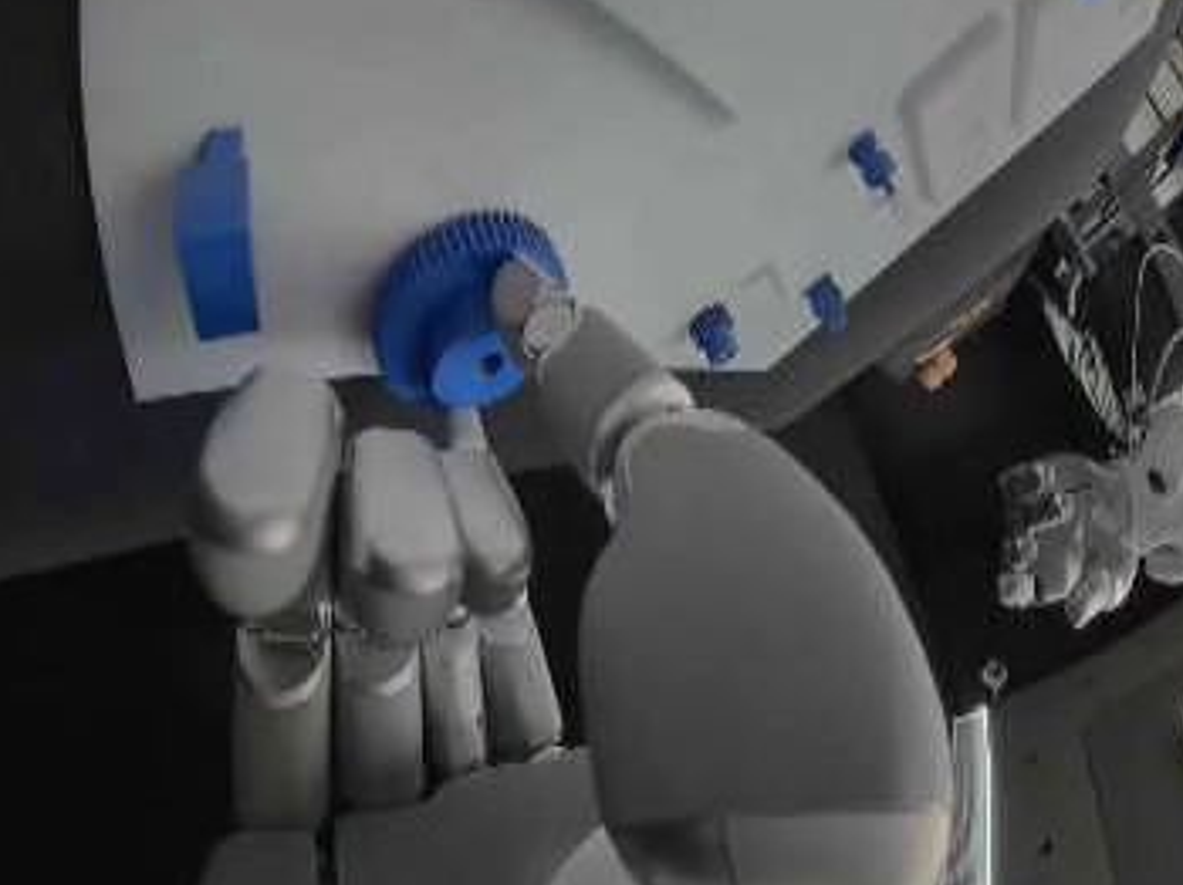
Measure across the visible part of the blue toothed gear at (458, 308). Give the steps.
Physical size ≈ 6.0 cm
Edge pixels: (419, 405), (499, 211)
Apparent size = sqrt((499 - 419)^2 + (405 - 211)^2) = 210 px
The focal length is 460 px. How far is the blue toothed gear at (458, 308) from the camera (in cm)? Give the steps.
Distance = focal length * physical size / apparent size = 460 * 6.0 / 210 = 13.1 cm
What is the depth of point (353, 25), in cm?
5.8
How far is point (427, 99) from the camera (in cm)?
7.7
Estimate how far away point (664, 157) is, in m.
0.117
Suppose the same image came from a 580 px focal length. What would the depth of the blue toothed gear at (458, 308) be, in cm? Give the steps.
Distance = focal length * physical size / apparent size = 580 * 6.0 / 210 = 16.6 cm
